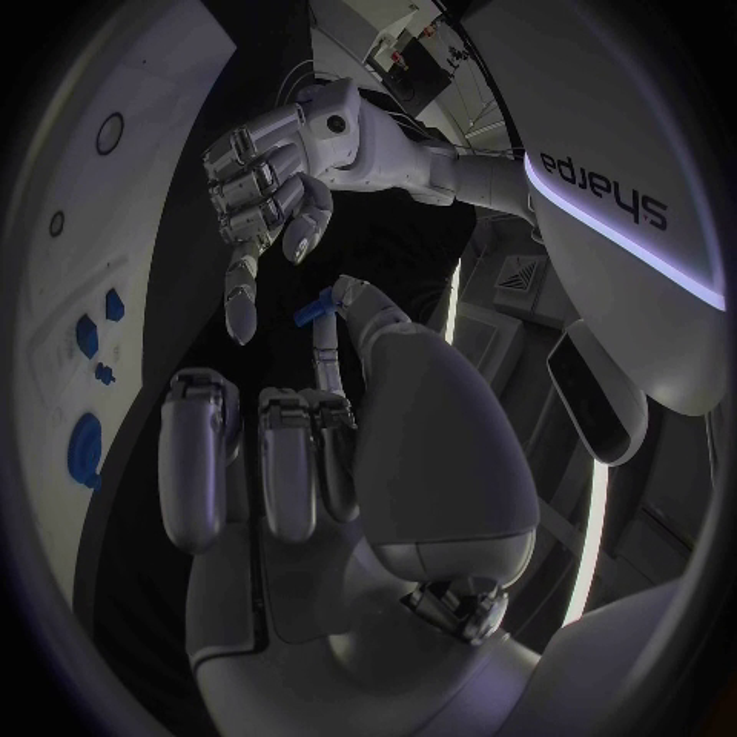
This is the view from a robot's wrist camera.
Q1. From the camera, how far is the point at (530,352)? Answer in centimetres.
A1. 193.5

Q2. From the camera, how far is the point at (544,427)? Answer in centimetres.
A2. 143.7

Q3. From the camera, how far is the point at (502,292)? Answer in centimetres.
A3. 228.4

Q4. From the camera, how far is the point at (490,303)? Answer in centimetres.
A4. 236.6

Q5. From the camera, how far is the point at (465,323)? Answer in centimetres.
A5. 240.4

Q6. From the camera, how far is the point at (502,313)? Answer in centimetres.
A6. 225.1

